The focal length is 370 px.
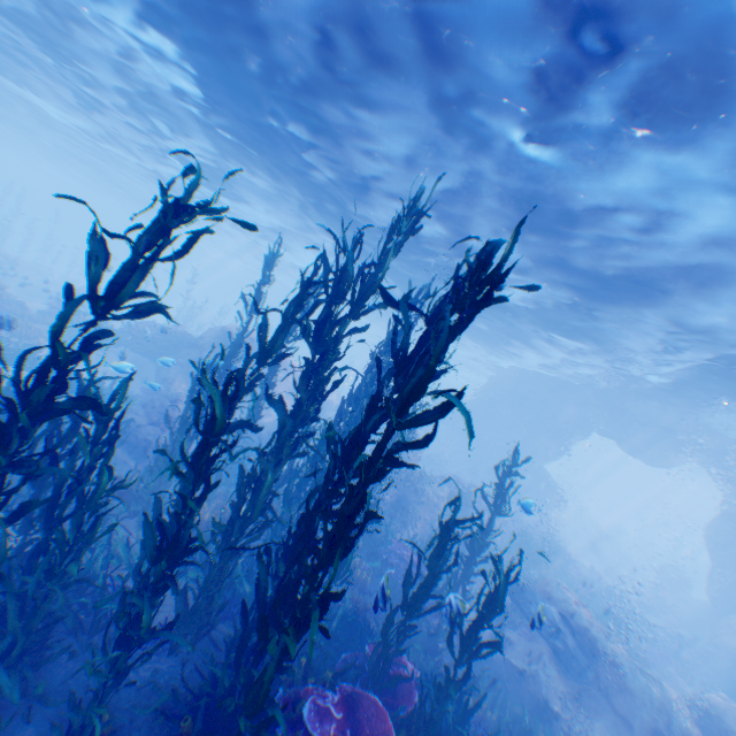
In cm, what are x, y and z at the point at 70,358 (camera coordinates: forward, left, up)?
(385, 311, 10)

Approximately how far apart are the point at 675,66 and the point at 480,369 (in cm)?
4188

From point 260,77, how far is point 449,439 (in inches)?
1206

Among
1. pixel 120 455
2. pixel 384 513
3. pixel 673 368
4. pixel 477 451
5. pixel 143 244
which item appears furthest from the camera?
pixel 477 451

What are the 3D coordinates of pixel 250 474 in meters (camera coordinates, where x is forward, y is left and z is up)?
(5.78, 1.85, -1.67)

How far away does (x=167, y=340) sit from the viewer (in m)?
20.9

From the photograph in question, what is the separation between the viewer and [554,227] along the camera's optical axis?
11312 millimetres

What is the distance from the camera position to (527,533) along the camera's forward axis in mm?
21438

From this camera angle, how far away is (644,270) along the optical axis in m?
11.3

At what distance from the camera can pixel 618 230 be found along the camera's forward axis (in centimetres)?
1014

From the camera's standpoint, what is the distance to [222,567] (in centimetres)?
595

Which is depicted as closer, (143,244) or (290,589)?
(143,244)

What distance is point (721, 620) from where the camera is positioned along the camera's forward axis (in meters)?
20.9

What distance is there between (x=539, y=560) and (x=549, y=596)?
6.31m

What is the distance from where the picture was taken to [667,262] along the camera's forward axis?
10.5 meters

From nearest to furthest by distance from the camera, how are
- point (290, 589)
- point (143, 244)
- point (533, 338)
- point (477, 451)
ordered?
point (143, 244) < point (290, 589) < point (533, 338) < point (477, 451)

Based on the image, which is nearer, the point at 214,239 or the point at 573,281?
the point at 573,281

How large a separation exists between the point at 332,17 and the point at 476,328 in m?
22.0

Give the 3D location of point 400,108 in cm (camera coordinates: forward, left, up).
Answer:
(955, -85, 673)

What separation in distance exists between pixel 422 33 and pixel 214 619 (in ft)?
37.4

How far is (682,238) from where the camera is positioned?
932 centimetres

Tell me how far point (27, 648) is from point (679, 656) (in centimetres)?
2672

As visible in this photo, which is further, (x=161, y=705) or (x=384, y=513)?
(x=384, y=513)
